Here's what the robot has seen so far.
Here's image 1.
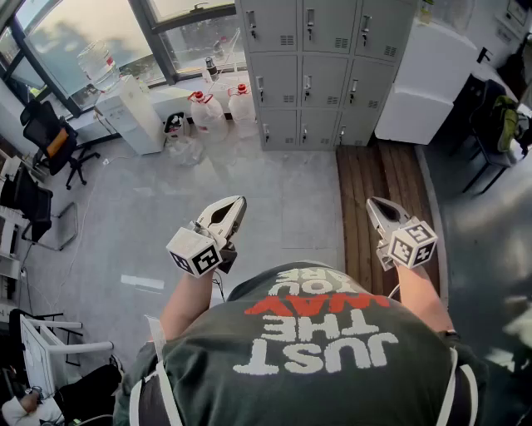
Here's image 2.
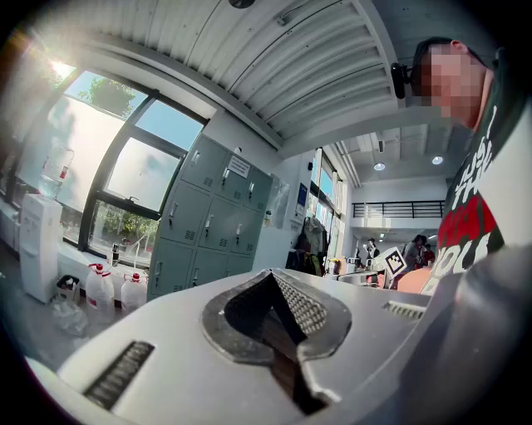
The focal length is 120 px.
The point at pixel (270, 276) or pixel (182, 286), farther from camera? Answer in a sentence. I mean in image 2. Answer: Measured from the camera, the farther of the point at pixel (270, 276) and pixel (182, 286) is pixel (182, 286).
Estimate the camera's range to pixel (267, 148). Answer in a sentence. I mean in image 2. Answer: The distance between the lens and pixel (267, 148) is 6.8 feet.
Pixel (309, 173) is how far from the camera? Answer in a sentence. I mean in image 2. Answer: The range from the camera to pixel (309, 173) is 9.8 feet.
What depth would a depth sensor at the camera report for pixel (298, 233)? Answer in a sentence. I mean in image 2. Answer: Pixel (298, 233) is at a depth of 8.7 feet.
